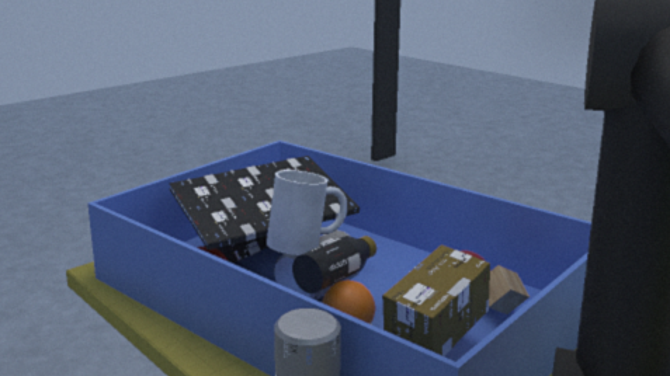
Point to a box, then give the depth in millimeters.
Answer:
[438,300], 818 millimeters

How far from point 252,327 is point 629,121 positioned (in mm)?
482

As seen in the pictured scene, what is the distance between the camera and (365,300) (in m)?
0.912

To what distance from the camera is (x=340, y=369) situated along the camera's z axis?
0.777m

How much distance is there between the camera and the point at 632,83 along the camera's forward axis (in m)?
0.538

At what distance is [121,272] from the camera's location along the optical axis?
101.9 centimetres

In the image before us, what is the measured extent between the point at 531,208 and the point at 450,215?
132 millimetres

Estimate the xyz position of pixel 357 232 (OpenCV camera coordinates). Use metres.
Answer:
(0.037, 0.074, 1.231)

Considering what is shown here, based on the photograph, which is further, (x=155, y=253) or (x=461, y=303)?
(x=155, y=253)

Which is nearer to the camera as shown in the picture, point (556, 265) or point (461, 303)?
point (461, 303)

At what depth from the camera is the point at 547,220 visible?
102.0 cm

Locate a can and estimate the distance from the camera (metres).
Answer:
(306, 372), 0.718 metres

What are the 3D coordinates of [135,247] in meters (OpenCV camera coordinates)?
(-0.269, 0.081, 0.977)

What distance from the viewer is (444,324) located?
82.1 cm

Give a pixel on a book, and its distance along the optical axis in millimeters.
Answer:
[243, 201], 1069 millimeters

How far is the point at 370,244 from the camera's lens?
0.980 m

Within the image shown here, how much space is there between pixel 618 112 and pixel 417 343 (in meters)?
0.367

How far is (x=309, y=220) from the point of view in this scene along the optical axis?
0.953 m

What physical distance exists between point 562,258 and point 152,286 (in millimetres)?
555
